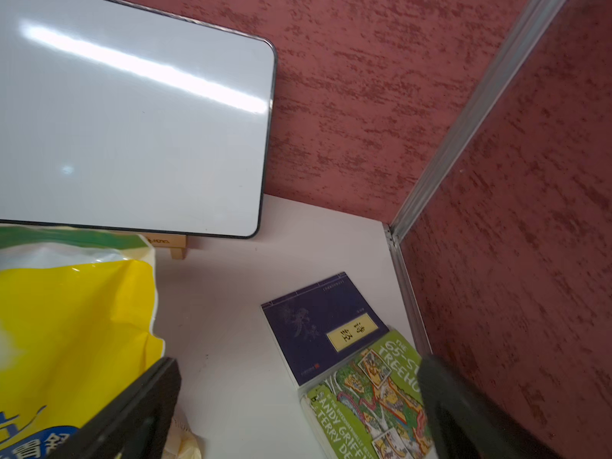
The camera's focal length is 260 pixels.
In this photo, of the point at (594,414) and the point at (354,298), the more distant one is the point at (354,298).
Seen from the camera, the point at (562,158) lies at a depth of thirty-six centimetres.
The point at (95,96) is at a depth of thirty-four centimetres.
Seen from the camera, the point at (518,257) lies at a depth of thirty-nine centimetres.
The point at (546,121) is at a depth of thirty-nine centimetres.
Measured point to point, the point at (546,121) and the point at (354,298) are thirty-nine centimetres apart.
